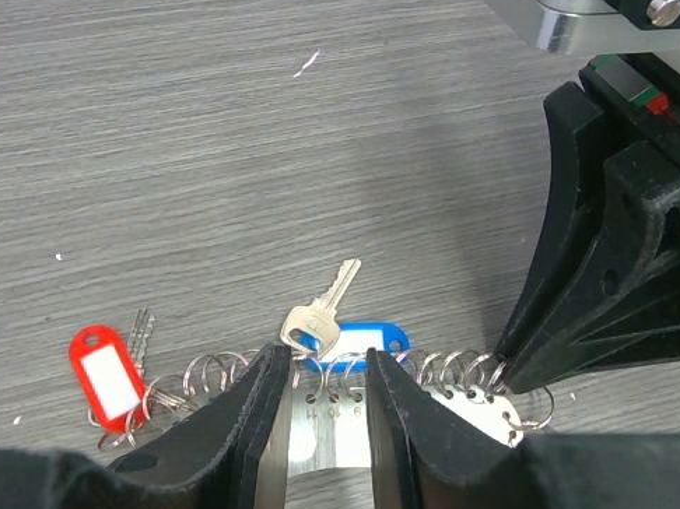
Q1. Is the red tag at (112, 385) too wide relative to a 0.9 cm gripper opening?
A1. yes

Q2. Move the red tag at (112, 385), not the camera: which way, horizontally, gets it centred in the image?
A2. right

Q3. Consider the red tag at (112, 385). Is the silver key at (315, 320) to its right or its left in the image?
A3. right

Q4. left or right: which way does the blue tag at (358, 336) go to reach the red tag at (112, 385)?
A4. left

